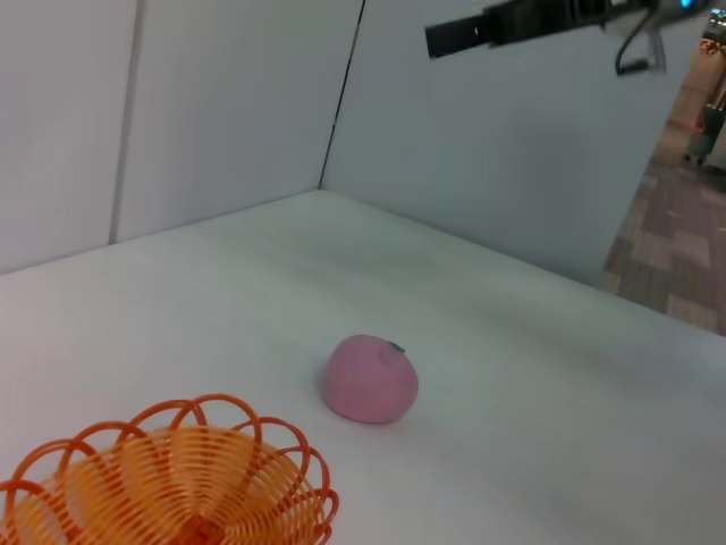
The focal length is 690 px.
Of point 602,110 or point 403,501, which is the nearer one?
point 403,501

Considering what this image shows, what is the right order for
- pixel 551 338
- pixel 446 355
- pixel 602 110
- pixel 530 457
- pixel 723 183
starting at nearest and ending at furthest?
pixel 530 457
pixel 446 355
pixel 551 338
pixel 602 110
pixel 723 183

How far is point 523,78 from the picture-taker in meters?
0.785

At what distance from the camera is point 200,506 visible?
0.327 metres

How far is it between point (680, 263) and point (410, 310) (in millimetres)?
2536

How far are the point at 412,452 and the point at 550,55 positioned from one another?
52.2 cm

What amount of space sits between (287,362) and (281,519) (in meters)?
0.176

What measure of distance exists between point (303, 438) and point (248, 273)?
0.936ft

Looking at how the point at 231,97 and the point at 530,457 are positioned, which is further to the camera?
the point at 231,97

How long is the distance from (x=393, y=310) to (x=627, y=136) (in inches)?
13.96

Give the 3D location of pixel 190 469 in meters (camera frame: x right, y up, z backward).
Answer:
(-0.079, -0.093, -0.333)

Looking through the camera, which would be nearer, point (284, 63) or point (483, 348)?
point (483, 348)

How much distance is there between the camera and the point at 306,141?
832 mm

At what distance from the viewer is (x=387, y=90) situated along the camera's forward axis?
84.9 cm

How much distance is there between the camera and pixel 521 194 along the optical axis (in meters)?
0.823

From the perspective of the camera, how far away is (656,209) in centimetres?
366.0

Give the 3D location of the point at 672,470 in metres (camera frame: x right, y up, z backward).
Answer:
(0.218, -0.135, -0.481)

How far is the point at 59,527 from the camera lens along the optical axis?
28.5 cm

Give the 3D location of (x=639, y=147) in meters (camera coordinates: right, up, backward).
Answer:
(0.310, 0.141, -0.762)

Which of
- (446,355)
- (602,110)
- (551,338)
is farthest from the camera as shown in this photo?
(602,110)

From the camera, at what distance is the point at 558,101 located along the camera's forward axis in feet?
2.551

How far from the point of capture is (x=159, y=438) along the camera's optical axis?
0.327 meters

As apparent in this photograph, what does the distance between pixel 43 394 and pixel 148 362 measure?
2.72 inches
